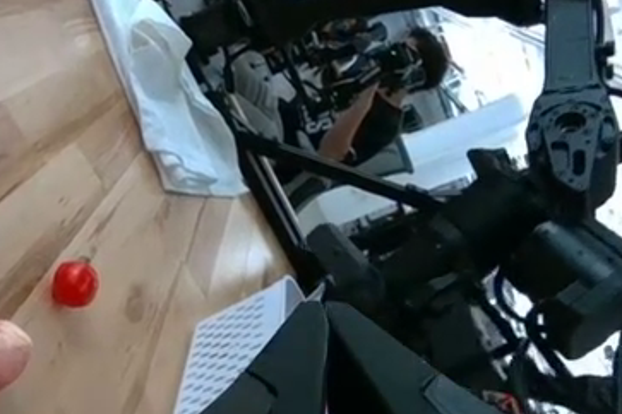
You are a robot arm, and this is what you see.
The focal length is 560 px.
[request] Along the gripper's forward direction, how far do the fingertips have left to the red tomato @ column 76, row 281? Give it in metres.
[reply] Approximately 0.178 metres.
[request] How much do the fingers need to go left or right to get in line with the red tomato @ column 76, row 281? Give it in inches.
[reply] 4.9 inches left, more or less.
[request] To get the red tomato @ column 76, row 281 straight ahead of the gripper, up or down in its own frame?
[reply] Move the gripper down.
